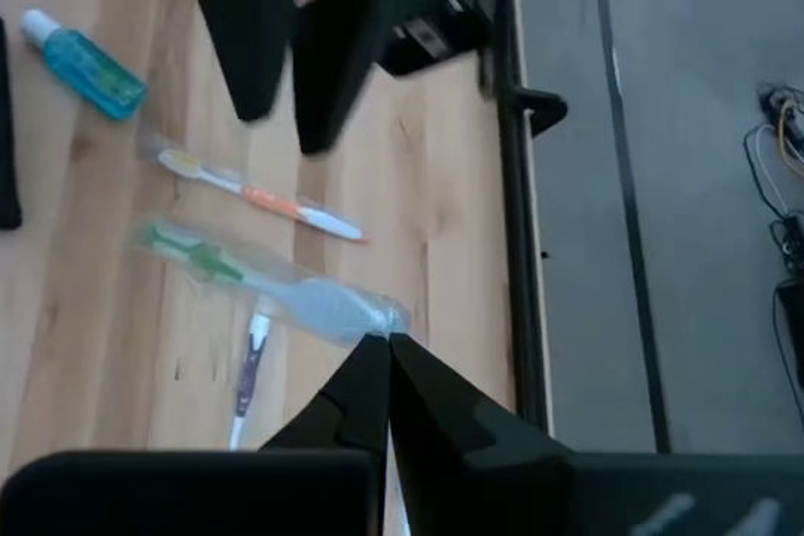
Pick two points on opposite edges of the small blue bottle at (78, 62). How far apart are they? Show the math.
Real size ≈ 3.5 cm
Edge pixels: (64, 81), (94, 43)
Size in pixels = √((94 − 64)² + (81 − 43)²) = 48 px
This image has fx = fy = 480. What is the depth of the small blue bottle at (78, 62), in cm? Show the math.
Distance from the camera = focal length × real size ÷ size in pixels = 480 × 3.5 ÷ 48 = 35.0 cm
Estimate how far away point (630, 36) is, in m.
2.243
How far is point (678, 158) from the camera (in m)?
2.149
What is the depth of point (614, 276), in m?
1.847
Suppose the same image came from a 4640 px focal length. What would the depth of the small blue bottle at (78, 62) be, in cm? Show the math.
Distance from the camera = focal length × real size ÷ size in pixels = 4640 × 3.5 ÷ 48 = 338.3 cm
